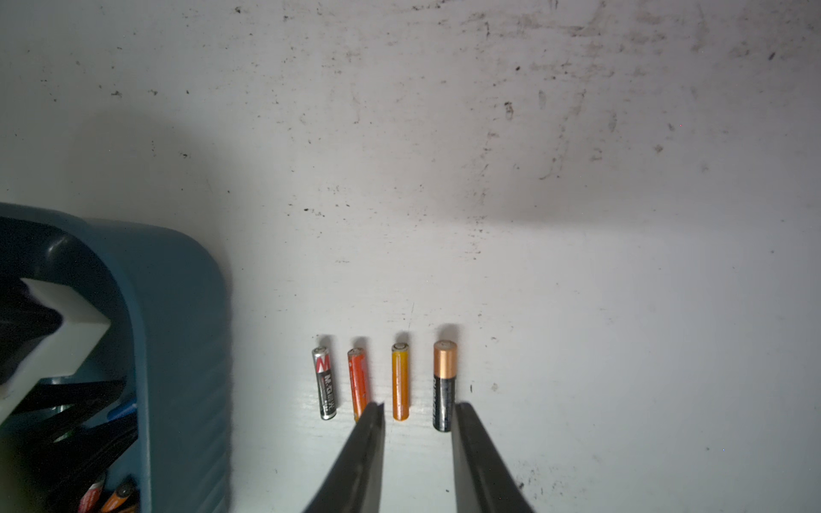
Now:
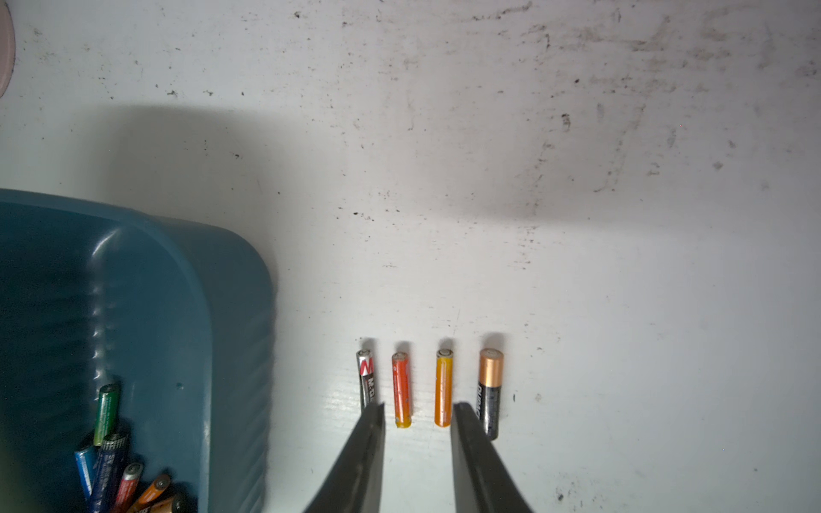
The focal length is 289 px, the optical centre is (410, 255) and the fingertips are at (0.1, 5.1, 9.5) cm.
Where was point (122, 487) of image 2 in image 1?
[84, 496]
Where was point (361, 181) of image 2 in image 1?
[310, 177]
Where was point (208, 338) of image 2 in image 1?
[140, 340]
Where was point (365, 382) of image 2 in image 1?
[321, 379]
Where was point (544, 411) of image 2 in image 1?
[501, 401]
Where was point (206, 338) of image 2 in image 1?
[139, 341]
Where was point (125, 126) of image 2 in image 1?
[71, 129]
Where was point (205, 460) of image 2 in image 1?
[145, 464]
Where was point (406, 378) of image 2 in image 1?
[362, 373]
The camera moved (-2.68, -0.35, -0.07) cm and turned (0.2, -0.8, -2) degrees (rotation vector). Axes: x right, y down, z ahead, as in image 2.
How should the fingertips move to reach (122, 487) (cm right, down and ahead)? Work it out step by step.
Same point in image 1: (84, 496)
Lens distortion: small
With the camera's turn undone = (84, 496) rotated by (-0.2, 0.8, 2) degrees = (84, 483)
Disparity in x = 84 − 122 = -38 px
Pixels from centre = 84 − 410 = -326 px
Depth = (focal length × move right − pixels from centre × move ahead) ÷ disparity = (289 × (-2.68) − (-326) × (-0.07)) ÷ (-38) = (-774.52 − 22.82) ÷ (-38) = -797.34 ÷ (-38) = 21.0 cm
Right of the camera ≈ -21.1 cm
Down from the camera ≈ 15.8 cm
Offset = (right, down, depth) − fingertips = (-21.1, 15.8, 21.0) − (0.1, 5.1, 9.5) = (-21.2, 10.7, 11.5) cm
Between the fingers? no
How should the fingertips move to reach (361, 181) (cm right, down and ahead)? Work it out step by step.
Same point in image 1: (310, 177)
Lens distortion: small
With the camera's turn undone = (310, 177) rotated by (-0.2, 0.8, 2) degrees = (317, 175)
Disparity in x = 317 − 361 = -44 px
Pixels from centre = 317 − 410 = -93 px
Depth = (focal length × move right − pixels from centre × move ahead) ÷ disparity = (289 × (-2.68) − (-93) × (-0.07)) ÷ (-44) = (-774.52 − 6.51) ÷ (-44) = -781.03 ÷ (-44) = 17.8 cm
Right of the camera ≈ -3.0 cm
Down from the camera ≈ -4.3 cm
Offset = (right, down, depth) − fingertips = (-3.0, -4.3, 17.8) − (0.1, 5.1, 9.5) = (-3.1, -9.4, 8.3) cm
Between the fingers? no
